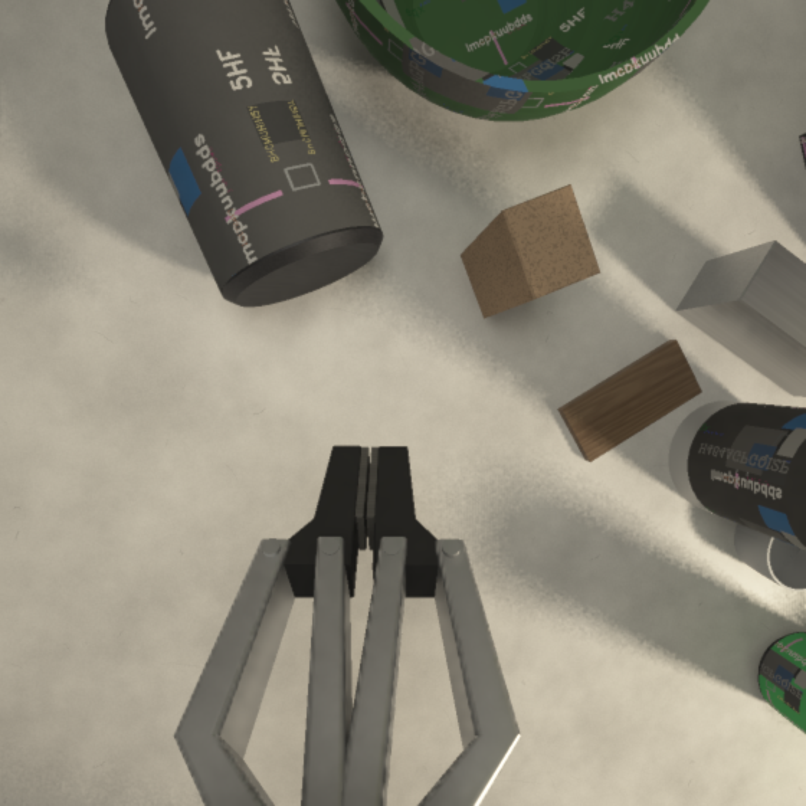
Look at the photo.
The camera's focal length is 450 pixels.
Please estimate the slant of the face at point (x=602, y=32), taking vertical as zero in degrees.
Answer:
41 degrees
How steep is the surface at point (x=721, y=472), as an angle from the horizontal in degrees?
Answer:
90 degrees
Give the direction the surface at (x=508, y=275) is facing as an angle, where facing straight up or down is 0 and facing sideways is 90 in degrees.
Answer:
90 degrees
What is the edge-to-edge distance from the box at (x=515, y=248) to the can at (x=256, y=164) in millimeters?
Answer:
44 mm
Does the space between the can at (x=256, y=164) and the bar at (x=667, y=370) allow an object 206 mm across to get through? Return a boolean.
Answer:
false
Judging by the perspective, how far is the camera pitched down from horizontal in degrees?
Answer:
82 degrees
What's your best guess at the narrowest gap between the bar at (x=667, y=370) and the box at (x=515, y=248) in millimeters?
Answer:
61 mm
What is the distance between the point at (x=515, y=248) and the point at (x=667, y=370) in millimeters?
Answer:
138 mm
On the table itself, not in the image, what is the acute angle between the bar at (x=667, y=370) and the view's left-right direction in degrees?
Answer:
31 degrees
